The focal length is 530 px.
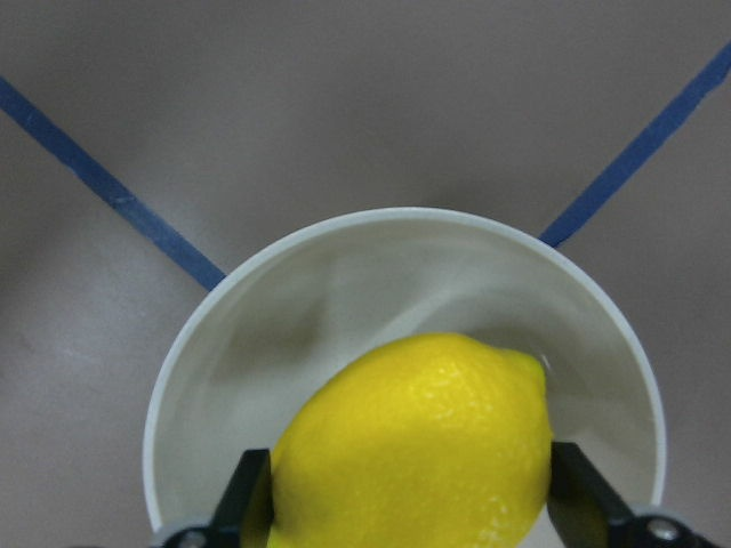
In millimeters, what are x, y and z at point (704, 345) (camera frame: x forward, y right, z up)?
(223, 141, -30)

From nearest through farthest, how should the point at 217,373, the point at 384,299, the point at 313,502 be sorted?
the point at 313,502, the point at 217,373, the point at 384,299

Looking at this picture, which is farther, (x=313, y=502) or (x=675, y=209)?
(x=675, y=209)

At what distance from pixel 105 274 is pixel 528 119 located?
0.596 feet

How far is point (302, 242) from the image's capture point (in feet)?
0.499

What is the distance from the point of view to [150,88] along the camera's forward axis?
209 millimetres

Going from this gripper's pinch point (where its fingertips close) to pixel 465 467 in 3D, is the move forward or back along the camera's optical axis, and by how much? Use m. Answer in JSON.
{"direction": "back", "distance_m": 0.018}

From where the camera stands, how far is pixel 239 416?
19.8 centimetres

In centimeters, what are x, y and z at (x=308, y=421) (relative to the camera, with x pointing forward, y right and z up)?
(15.5, -1.7, -4.3)

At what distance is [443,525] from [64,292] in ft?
0.569

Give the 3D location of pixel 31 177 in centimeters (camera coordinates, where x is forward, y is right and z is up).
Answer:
(21.2, -13.5, 3.9)

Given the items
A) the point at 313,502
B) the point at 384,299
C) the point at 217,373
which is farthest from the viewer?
the point at 384,299

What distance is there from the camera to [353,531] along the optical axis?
0.462 feet

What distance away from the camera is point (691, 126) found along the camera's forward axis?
213 mm

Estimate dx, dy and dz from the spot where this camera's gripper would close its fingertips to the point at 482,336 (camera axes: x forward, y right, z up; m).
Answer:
(0.054, 0.034, 0.033)

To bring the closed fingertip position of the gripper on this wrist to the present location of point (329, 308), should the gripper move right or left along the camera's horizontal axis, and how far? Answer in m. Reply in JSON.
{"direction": "left", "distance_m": 0.027}

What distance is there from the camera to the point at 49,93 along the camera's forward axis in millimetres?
208

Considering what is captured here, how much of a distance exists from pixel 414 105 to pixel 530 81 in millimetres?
47

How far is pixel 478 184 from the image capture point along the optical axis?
0.703 feet

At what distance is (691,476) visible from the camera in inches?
9.03

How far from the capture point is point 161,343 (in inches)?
8.67

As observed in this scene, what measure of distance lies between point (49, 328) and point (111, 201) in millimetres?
59

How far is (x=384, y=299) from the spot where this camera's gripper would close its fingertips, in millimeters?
68

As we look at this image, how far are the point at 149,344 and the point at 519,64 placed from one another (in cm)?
18.7

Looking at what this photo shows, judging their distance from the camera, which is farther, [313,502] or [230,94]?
[230,94]

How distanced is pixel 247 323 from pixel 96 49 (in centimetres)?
12.5

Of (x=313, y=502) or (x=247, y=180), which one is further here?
(x=247, y=180)
